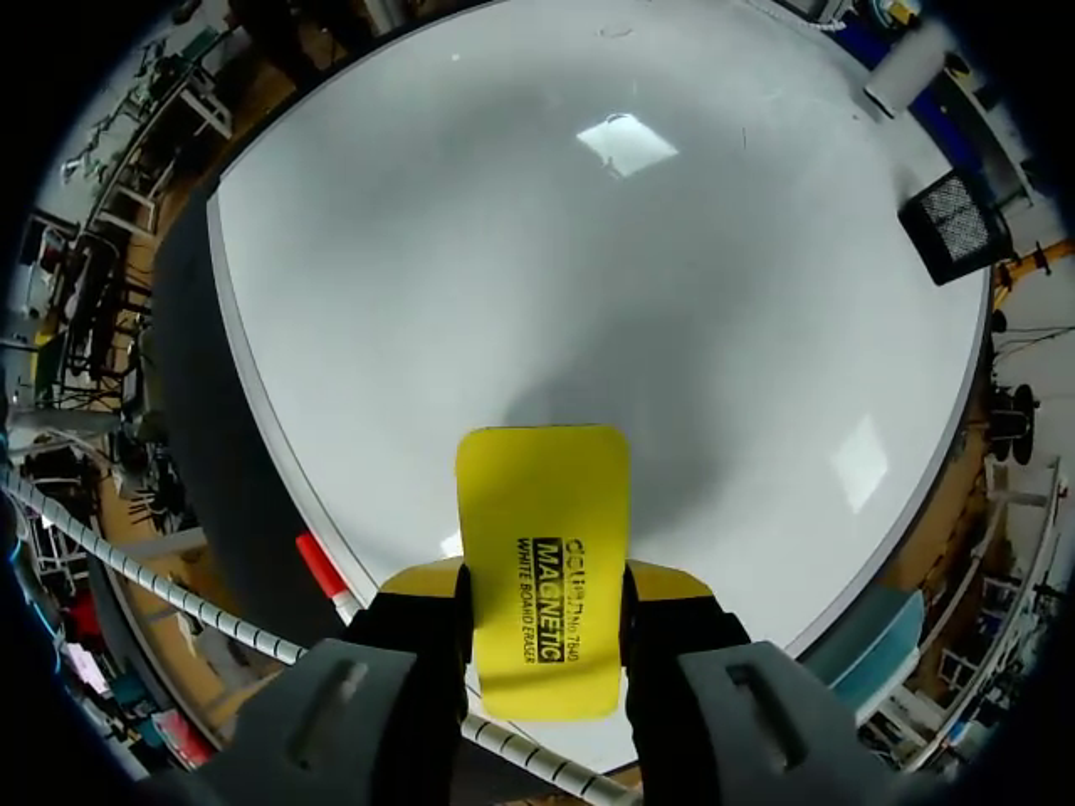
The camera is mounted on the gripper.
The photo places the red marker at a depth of 146 mm.
